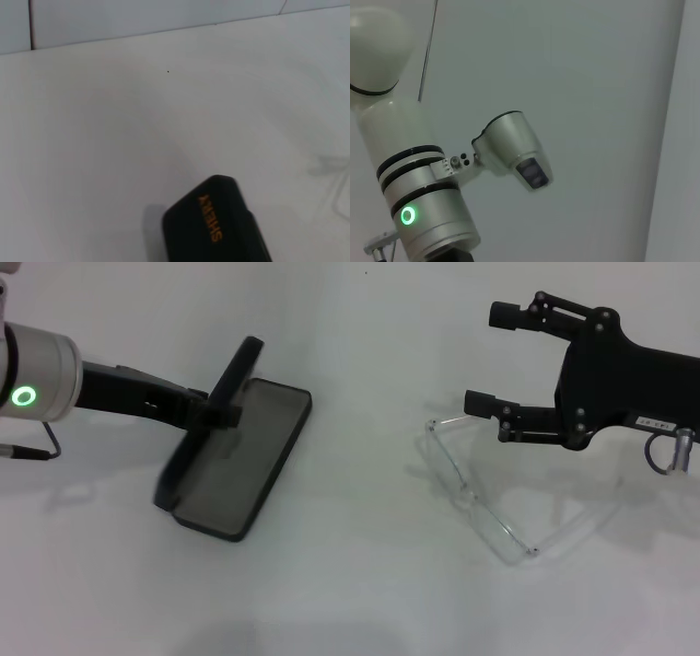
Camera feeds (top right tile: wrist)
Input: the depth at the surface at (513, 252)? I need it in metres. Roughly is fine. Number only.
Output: 0.79
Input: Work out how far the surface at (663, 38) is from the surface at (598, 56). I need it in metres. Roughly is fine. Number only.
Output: 0.11
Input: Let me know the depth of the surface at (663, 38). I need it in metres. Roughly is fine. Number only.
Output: 0.84
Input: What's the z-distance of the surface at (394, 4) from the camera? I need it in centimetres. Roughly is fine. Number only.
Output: 74
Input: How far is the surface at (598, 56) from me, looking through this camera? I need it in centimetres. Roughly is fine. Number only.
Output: 82
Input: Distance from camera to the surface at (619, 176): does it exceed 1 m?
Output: no
